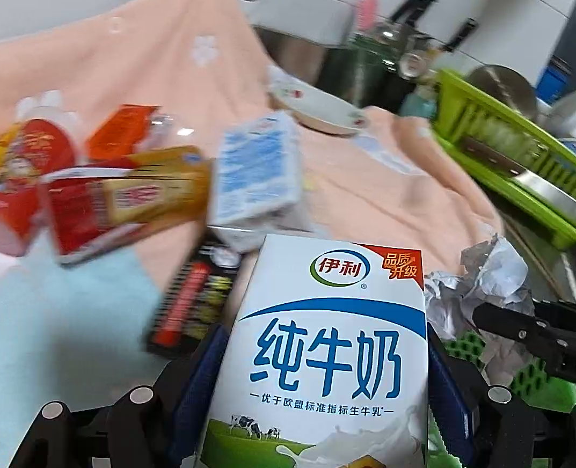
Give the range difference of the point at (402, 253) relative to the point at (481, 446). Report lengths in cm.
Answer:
About 6.3 cm
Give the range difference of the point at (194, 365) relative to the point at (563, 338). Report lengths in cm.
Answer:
About -3.7 cm
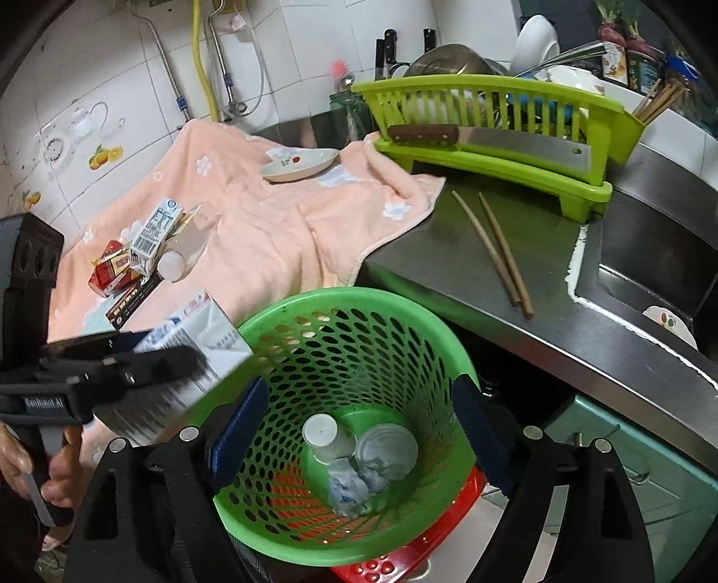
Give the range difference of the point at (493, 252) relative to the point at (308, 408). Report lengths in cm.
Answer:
About -14.9 cm
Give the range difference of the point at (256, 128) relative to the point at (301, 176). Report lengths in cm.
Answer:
About 13.9 cm
